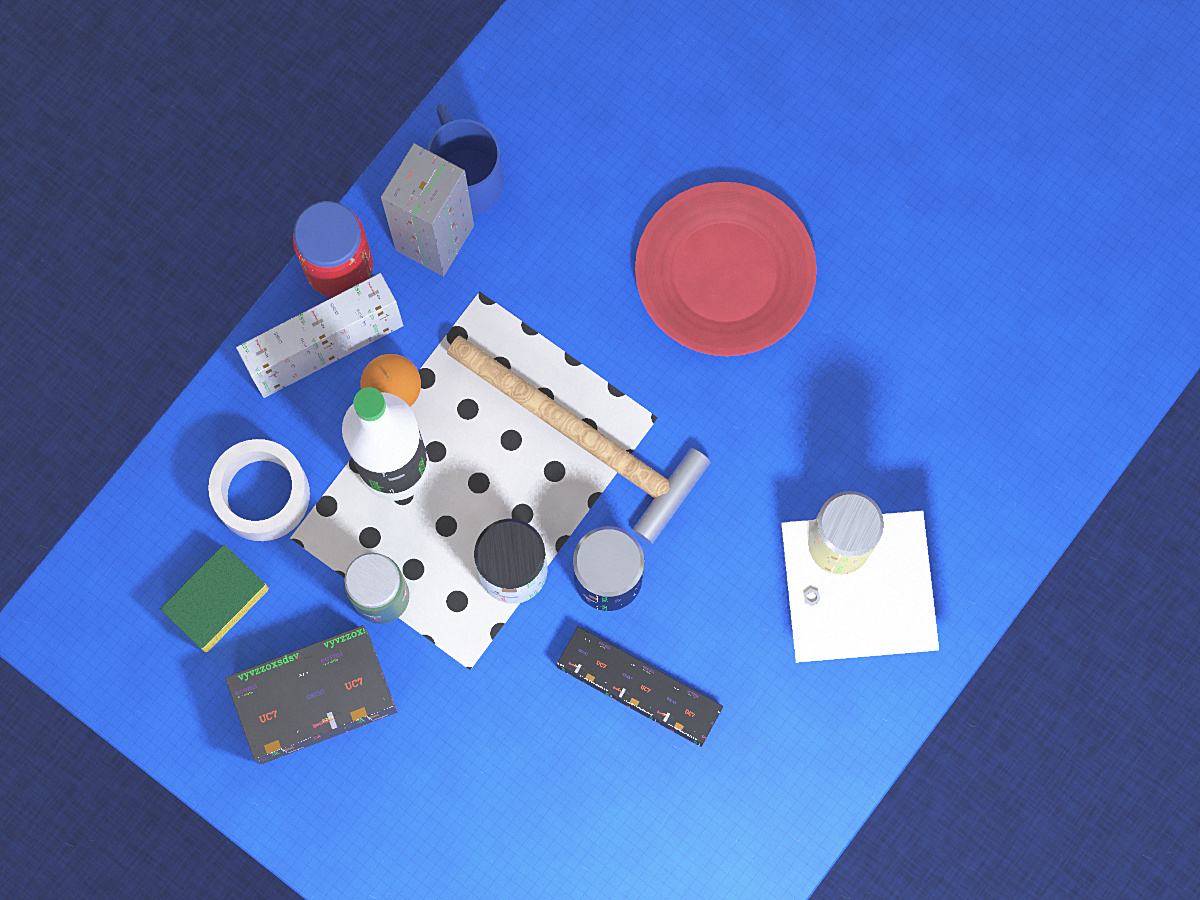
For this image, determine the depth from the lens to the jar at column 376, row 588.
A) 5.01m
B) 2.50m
B)
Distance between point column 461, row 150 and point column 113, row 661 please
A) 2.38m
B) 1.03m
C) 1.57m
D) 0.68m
D)
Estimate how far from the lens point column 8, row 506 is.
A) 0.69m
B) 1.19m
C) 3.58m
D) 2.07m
C)
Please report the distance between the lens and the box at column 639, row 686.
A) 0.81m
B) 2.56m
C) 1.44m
B)
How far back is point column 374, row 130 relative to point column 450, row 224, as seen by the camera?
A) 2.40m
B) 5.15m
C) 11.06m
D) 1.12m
D)
